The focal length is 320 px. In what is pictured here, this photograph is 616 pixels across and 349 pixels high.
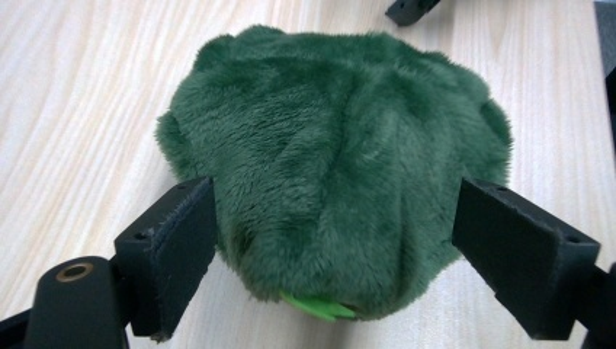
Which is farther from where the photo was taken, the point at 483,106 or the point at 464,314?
the point at 464,314

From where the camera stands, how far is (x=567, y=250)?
62 millimetres

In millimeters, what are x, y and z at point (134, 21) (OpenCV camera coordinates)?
(-126, -111, 226)

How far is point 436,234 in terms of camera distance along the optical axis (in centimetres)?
10.7

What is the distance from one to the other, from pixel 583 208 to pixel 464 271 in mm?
79

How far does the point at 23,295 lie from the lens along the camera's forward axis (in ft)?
0.54

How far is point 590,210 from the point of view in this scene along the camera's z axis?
17.4 centimetres

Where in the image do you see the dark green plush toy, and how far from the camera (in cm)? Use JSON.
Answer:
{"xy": [334, 153], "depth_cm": 10.7}

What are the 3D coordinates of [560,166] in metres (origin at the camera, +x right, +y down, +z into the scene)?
(0.147, -0.005, 0.183)

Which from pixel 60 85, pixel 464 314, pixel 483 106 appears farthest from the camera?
pixel 60 85

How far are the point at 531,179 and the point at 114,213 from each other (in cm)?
24.0

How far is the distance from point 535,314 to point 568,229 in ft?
0.07

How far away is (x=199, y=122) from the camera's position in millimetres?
125

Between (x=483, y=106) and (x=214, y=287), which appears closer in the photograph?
(x=483, y=106)

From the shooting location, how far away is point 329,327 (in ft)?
0.52

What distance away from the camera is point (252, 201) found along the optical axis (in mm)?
105

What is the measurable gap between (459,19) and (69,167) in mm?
274

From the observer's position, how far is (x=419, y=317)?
0.519 feet
